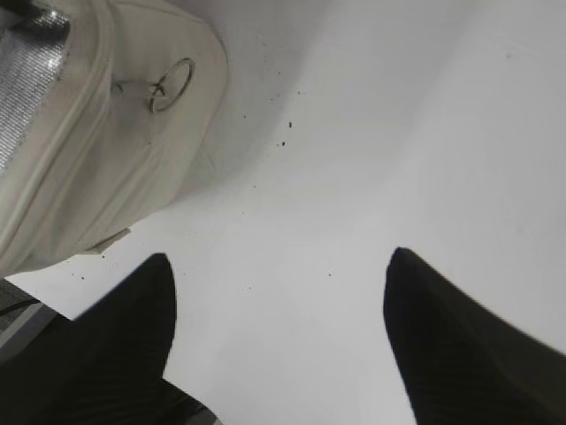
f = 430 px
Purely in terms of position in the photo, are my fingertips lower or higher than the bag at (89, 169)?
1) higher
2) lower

2) lower

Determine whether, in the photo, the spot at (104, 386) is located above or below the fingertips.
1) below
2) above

1) below

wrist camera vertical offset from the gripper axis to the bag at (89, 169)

0.9 centimeters up.

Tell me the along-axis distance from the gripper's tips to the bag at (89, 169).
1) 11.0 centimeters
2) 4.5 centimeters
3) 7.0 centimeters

3) 7.0 centimeters

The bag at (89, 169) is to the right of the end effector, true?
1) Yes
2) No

2) No

